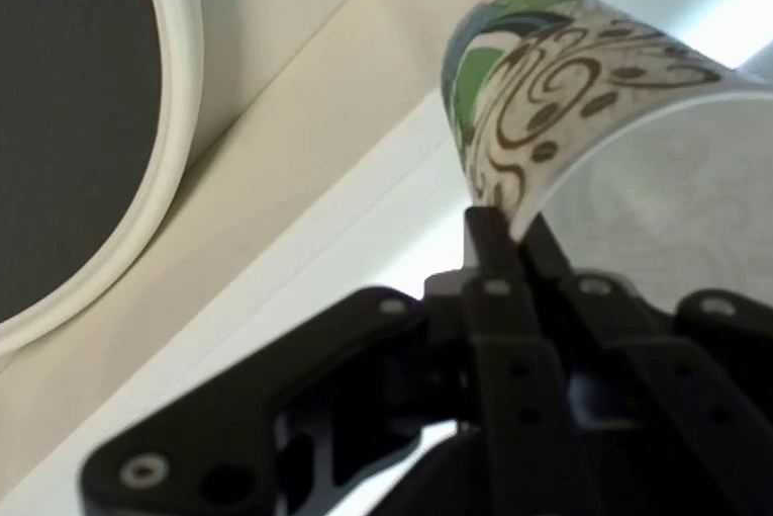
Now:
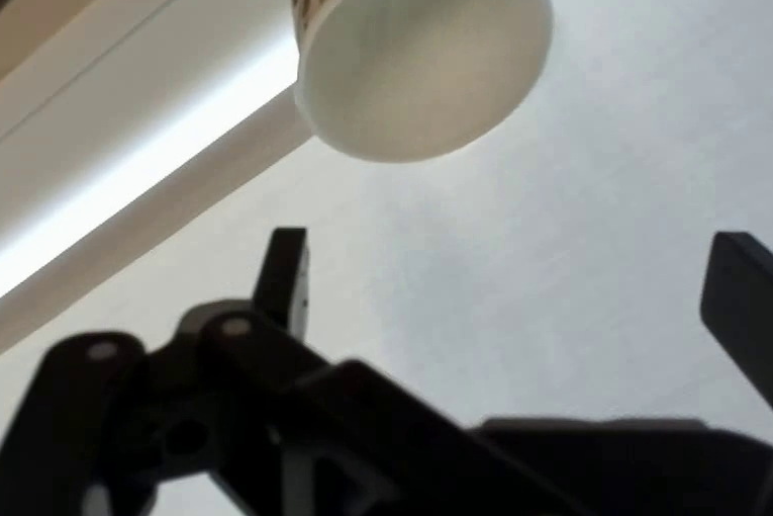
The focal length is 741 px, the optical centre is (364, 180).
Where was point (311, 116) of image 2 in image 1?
hidden
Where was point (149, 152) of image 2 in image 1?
hidden
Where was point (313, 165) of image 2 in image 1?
hidden
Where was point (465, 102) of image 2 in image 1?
out of view
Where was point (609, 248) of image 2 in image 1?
out of view
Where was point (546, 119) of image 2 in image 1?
out of view
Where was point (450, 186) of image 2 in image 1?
hidden
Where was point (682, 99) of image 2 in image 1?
out of view
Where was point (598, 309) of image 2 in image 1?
out of view
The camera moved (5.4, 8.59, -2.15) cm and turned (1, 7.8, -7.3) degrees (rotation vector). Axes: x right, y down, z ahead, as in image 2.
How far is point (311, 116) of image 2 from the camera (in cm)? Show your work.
In image 1: hidden, so can't triangulate
Depth by eye: about 23.8 cm
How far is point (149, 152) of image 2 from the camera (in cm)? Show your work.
In image 1: hidden, so can't triangulate
Depth by eye: about 38.3 cm
